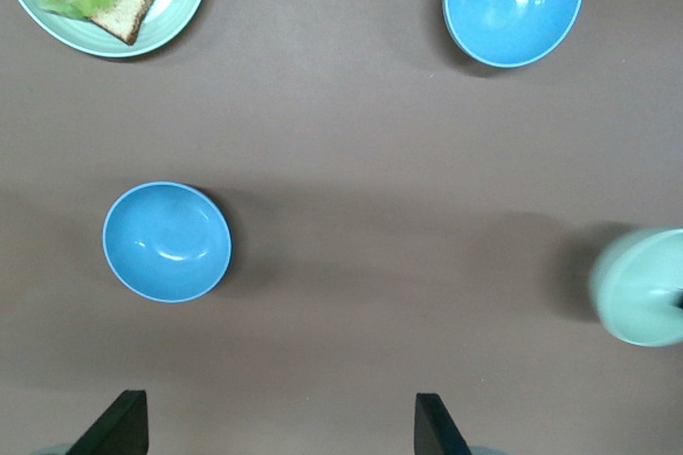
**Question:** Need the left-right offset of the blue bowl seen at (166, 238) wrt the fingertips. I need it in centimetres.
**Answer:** left 15.9 cm

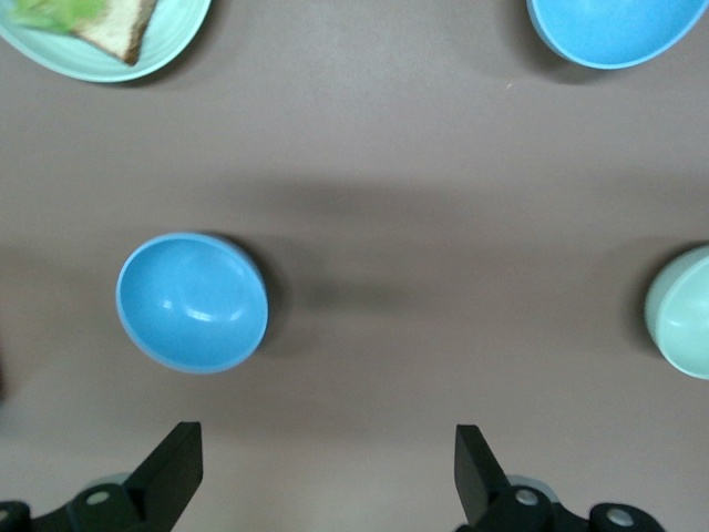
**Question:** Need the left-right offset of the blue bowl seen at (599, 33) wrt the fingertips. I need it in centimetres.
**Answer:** right 20.6 cm

